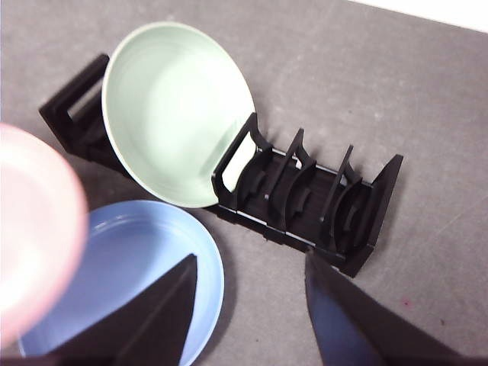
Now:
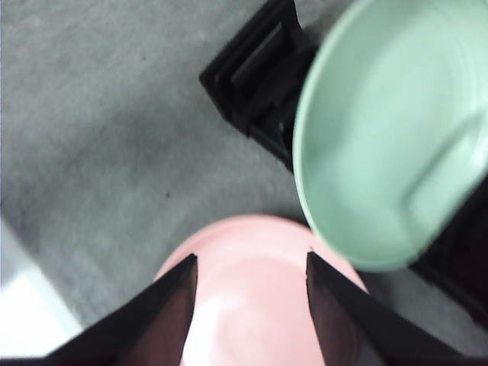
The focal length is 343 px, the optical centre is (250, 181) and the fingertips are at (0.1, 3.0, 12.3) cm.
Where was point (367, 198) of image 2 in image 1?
[174, 163]
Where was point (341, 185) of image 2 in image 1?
[152, 155]
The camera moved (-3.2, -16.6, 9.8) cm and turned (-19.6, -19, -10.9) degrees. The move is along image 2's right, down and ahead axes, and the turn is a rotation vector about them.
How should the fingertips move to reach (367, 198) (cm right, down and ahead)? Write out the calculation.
Match in image 1: (174, 163)
Lens distortion: small
With the camera's turn undone = (174, 163) rotated by (19.6, 19, 10.9) degrees = (305, 35)
Disparity in y = 35 - 198 = -163 px
Pixels from centre = 35 - 181 = -146 px
Depth = (focal length · move down - pixels from centre · move ahead) / disparity = (343 · (-16.6) - (-146) · 9.8) / (-163) = (-5693.8 - (-1430.8)) / (-163) = -4263 / (-163) = 26.2 cm
Right of the camera = (x - centre x) · depth / focal length = (367 - 250) · 26.2 / 343 = 8.9 cm
Down from the camera = (y - centre y) · depth / focal length = (198 - 181) · 26.2 / 343 = 1.3 cm
Offset = (right, down, depth) - fingertips = (8.9, 1.3, 26.2) - (0.1, 3.0, 12.3) = (8.8, -1.7, 13.9) cm
Would closing now pinch that exact spot? no
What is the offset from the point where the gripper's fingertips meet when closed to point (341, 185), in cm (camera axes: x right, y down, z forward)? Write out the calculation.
Match in image 1: (152, 155)
Lens distortion: small
With the camera's turn undone = (152, 155) rotated by (19.6, 19, 10.9) degrees = (284, 23)
Disparity in y = 23 - 185 = -162 px
Pixels from centre = 23 - 181 = -158 px
Depth = (focal length · move down - pixels from centre · move ahead) / disparity = (343 · (-16.6) - (-158) · 9.8) / (-162) = (-5693.8 - (-1548.4)) / (-162) = -4145.4 / (-162) = 25.6 cm
Right of the camera = (x - centre x) · depth / focal length = (341 - 250) · 25.6 / 343 = 6.8 cm
Down from the camera = (y - centre y) · depth / focal length = (185 - 181) · 25.6 / 343 = 0.3 cm
Offset = (right, down, depth) - fingertips = (6.8, 0.3, 25.6) - (0.1, 3.0, 12.3) = (6.7, -2.7, 13.3) cm
Would closing now pinch that exact spot? no
